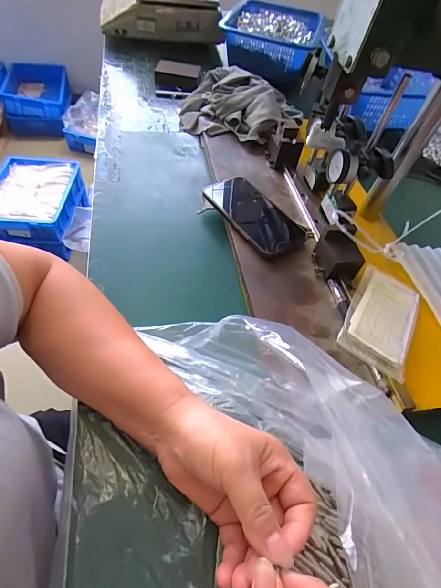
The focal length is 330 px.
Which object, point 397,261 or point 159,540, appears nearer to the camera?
point 159,540

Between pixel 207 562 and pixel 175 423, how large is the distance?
0.108 meters

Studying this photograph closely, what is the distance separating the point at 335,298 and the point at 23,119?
2.357m

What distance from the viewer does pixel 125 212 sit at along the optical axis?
506mm

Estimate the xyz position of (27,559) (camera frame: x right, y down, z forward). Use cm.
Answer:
(-13.3, 18.2, 22.9)

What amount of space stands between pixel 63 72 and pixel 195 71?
1802 millimetres

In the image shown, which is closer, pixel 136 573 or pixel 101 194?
pixel 136 573

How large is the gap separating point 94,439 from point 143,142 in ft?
1.712

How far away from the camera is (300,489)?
9.35 inches

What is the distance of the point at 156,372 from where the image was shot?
27.7cm

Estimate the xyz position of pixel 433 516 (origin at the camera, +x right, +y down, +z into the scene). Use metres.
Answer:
(0.164, 0.171, 0.256)

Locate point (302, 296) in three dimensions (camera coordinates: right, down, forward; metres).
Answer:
(0.100, 0.003, 0.406)

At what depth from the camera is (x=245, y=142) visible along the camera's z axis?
61.0 centimetres

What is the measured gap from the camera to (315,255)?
1.465ft

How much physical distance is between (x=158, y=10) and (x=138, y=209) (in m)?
0.740

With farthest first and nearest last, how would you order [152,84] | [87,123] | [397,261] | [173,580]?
[87,123]
[152,84]
[397,261]
[173,580]

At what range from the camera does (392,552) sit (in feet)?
0.866

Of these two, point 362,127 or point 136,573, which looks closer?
point 136,573

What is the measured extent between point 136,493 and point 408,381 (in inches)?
11.15

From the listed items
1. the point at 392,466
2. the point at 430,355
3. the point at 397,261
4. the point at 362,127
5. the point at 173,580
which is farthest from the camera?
the point at 362,127

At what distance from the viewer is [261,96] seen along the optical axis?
0.603m

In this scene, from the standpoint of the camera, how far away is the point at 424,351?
0.376 m

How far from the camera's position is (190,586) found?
0.244 metres
